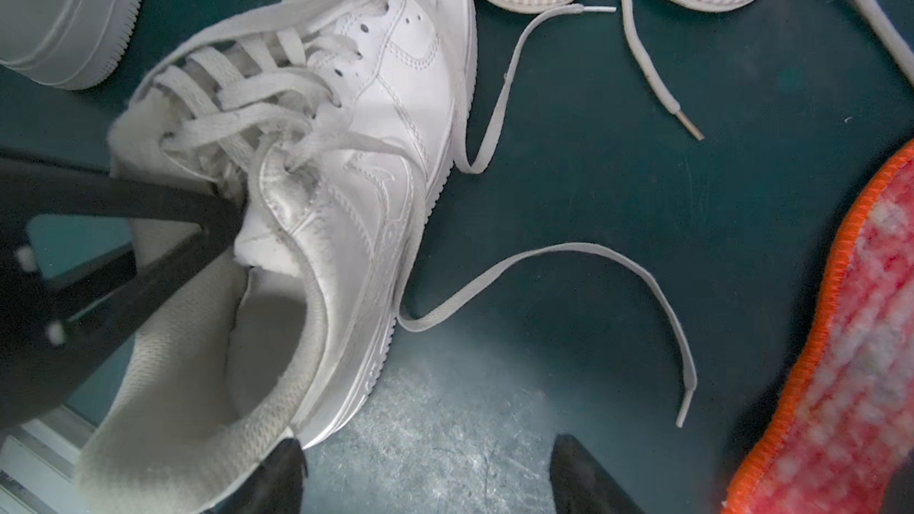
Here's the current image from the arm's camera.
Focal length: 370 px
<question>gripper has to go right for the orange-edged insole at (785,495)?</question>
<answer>yes</answer>
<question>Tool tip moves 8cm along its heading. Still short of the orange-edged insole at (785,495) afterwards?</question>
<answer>no</answer>
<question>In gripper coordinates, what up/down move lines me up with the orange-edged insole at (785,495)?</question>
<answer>down 8.1cm</answer>
